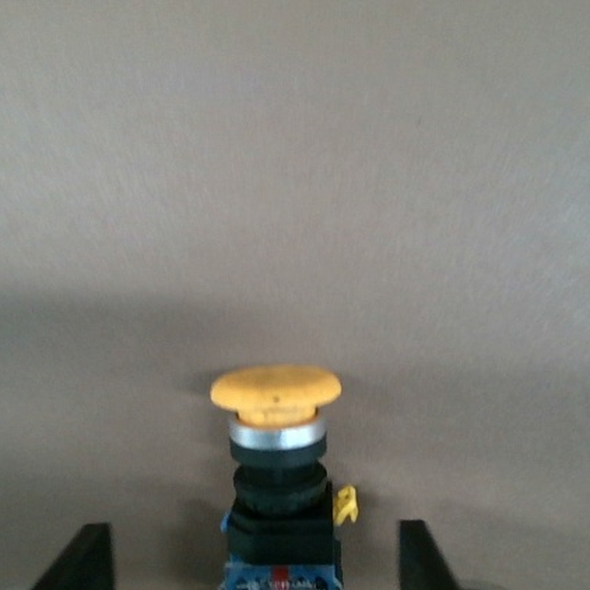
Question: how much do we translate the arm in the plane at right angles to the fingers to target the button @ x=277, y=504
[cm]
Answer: right 0.7 and up 1.3

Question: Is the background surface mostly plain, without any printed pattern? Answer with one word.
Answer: Yes

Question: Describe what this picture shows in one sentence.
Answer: A push button with a yellow mushroom-shaped head, a silver ring and a black body lies on a plain grey-brown surface, with two dark gripper fingertips at the bottom of the view.

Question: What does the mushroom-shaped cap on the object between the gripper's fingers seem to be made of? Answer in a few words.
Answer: Plastic

